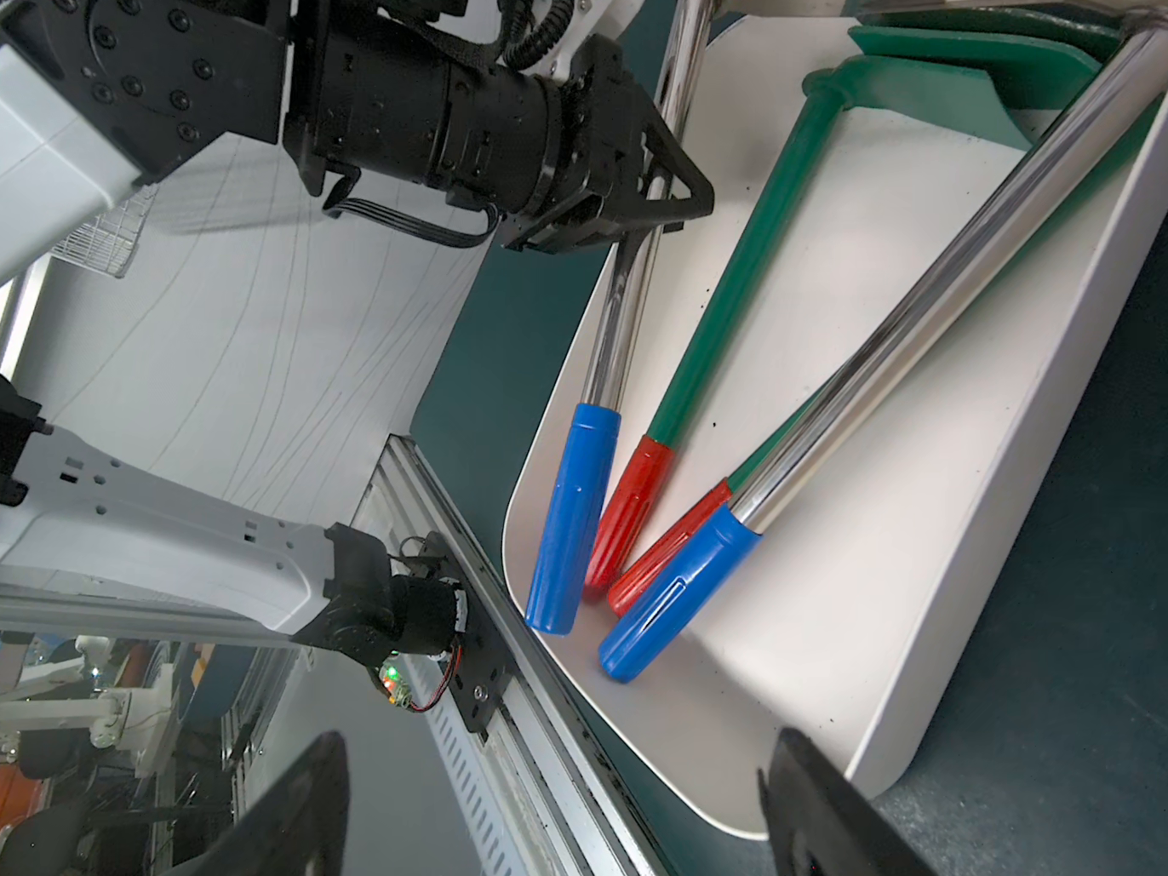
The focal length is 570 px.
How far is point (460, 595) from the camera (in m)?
0.515
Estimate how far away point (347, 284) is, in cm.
65.3
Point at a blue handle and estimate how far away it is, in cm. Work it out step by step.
Pixel: (720, 546)
Opposite edges: (608, 672), (740, 523)
Span in pixels = √((740 - 608)² + (672 - 523)²) = 199 px
Real span ≈ 10.6 cm
Distance = focal length × real span / span in pixels = 570 × 10.6 / 199 = 30.4 cm
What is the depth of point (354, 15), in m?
0.213
